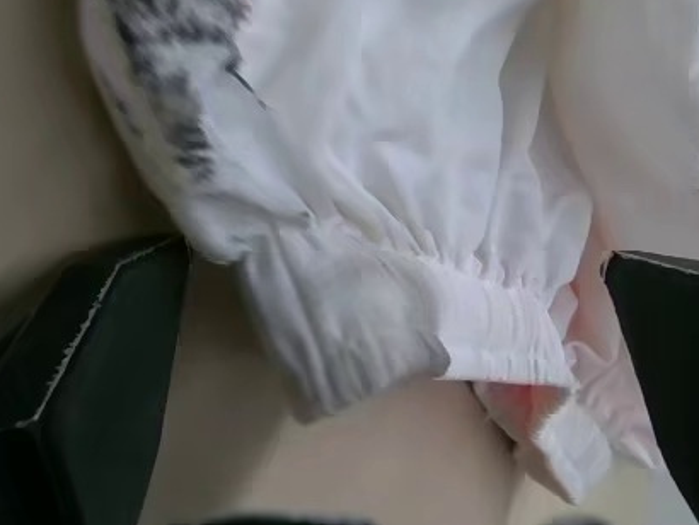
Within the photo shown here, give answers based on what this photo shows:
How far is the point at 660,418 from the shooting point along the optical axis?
0.287ft

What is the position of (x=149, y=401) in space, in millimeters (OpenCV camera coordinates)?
(-23, 16, 80)

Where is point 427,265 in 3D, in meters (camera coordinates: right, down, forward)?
(0.013, 0.000, 0.114)

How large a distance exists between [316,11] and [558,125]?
8.5 centimetres

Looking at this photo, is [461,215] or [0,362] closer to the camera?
[0,362]

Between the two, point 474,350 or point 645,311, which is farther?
point 474,350

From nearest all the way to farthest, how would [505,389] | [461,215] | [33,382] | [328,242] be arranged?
[33,382], [328,242], [461,215], [505,389]

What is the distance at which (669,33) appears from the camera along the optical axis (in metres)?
0.126

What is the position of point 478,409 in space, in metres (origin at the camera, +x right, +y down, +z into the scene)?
(0.036, 0.040, 0.187)

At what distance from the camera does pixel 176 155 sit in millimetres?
75

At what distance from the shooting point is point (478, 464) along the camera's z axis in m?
0.198

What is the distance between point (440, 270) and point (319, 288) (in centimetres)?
3.7

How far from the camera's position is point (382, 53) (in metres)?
0.105

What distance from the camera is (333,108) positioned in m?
0.093

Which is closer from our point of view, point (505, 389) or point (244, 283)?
point (244, 283)

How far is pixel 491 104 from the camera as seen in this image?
13.2 centimetres

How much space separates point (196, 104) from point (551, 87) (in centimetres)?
9.8

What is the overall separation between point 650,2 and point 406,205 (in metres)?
0.062

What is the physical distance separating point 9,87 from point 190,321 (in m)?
0.036

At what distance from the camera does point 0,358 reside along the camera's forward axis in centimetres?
6.4

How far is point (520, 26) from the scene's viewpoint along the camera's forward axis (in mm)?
133

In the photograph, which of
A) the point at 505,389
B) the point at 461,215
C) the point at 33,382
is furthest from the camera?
the point at 505,389

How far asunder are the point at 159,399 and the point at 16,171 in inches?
1.21
